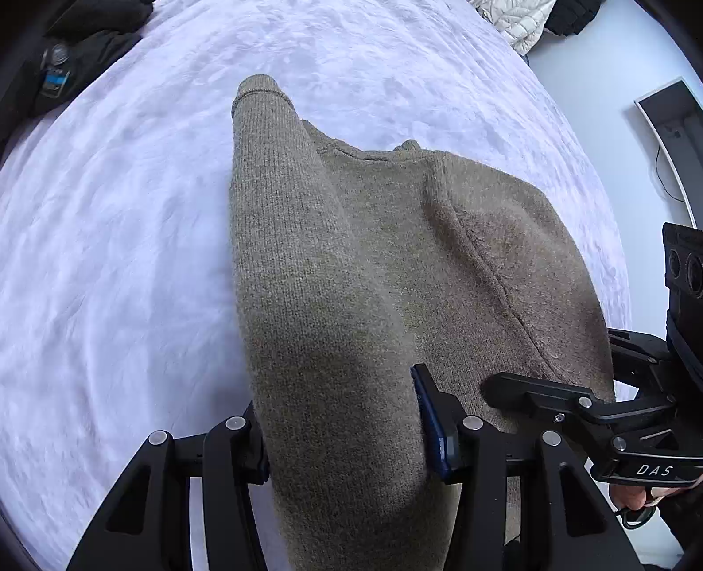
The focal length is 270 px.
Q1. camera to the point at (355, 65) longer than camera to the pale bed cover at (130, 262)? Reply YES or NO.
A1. YES.

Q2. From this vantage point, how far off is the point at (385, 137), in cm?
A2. Approximately 24.5cm.

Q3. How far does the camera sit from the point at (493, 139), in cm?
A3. Approximately 30.3cm.

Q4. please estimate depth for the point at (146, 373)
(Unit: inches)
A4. 5.5in, roughly.

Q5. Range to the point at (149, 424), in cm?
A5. It's about 13.1cm away.

